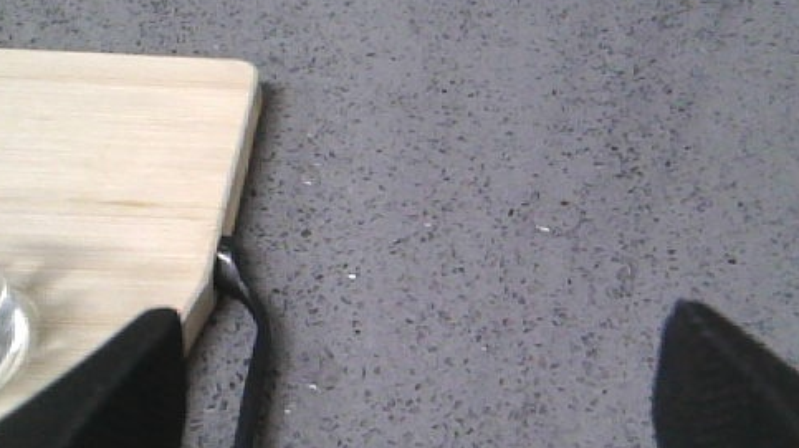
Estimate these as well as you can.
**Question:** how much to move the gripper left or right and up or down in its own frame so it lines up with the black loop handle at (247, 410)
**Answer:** It's 5.3 centimeters to the left and 8.4 centimeters down.

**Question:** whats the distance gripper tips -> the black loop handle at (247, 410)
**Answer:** 13.7 centimeters away.

